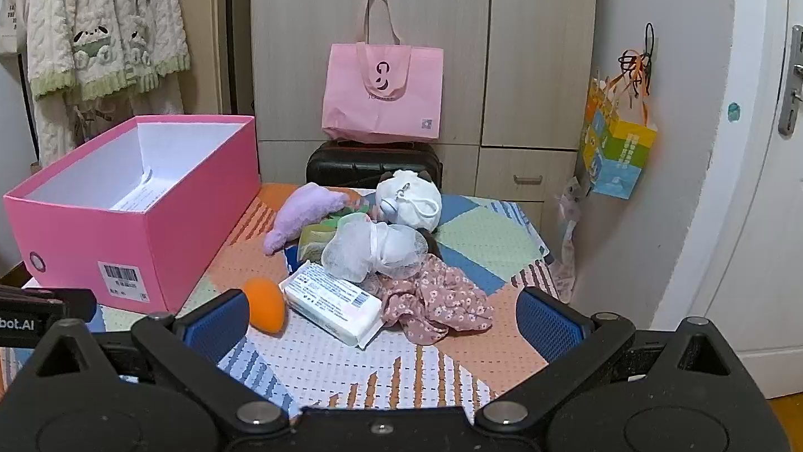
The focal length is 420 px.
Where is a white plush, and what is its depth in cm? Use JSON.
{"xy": [408, 199], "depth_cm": 43.9}
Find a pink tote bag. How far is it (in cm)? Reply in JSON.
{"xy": [383, 90], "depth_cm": 107.9}
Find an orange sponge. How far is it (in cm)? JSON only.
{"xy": [265, 306], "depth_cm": 32.4}
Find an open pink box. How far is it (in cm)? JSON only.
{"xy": [126, 225], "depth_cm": 28.6}
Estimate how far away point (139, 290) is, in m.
0.315
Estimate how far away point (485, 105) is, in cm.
120.8
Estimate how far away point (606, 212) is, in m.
1.060
